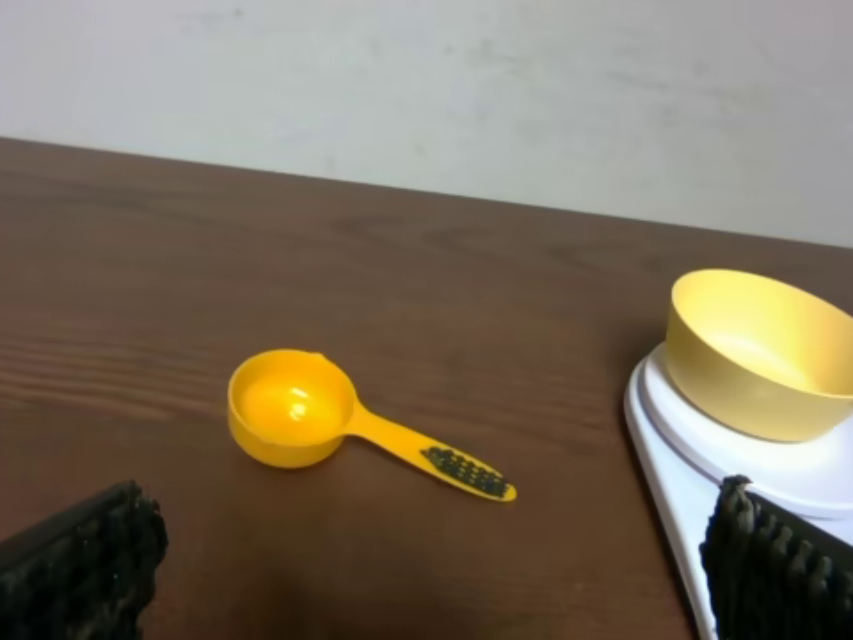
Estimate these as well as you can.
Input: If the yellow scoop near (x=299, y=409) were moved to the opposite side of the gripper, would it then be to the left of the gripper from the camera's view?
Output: No.
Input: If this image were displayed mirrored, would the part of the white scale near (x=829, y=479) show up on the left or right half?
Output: Left.
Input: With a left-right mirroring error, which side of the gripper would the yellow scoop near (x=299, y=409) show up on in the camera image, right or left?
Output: Right.
